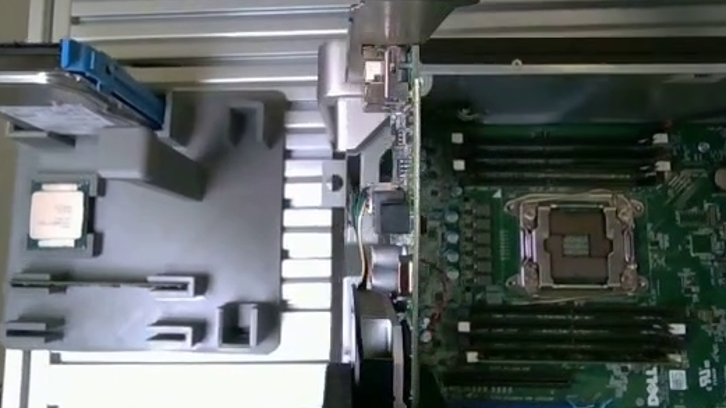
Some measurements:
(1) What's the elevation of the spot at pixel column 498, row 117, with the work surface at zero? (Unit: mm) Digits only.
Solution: 31
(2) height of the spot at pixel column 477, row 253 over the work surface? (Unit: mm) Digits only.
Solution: 30
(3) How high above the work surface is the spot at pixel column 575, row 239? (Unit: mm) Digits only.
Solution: 27
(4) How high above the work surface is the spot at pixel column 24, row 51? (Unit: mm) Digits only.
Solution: 157
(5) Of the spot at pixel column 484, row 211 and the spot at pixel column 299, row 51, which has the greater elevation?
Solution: spot at pixel column 484, row 211
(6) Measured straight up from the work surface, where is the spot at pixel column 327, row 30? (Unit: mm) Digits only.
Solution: 0
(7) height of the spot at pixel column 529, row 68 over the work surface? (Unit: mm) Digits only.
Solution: 173
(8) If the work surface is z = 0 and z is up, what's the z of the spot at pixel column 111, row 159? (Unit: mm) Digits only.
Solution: 147
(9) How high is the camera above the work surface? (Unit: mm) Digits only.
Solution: 437
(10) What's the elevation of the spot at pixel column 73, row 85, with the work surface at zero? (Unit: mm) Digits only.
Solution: 141
